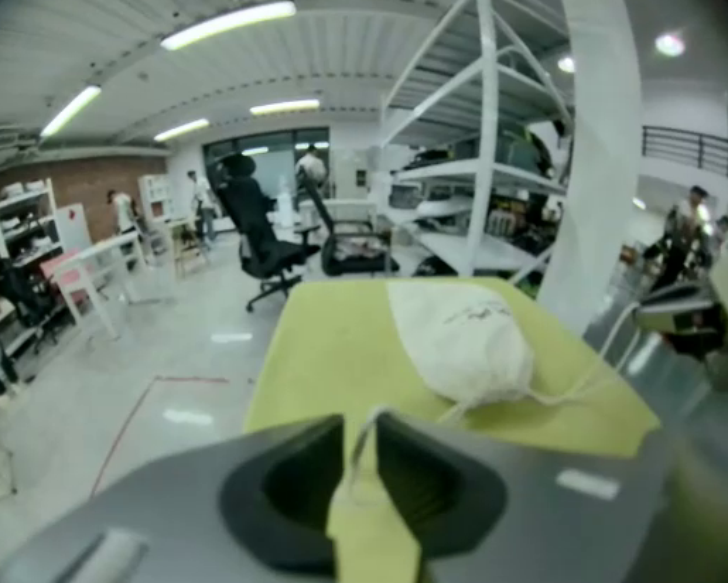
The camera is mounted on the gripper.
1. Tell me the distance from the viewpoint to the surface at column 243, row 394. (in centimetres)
95.1 centimetres
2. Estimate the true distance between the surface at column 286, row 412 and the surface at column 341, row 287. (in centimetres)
32.8 centimetres
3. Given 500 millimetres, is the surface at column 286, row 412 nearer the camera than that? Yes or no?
yes
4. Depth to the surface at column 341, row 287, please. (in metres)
0.506 metres
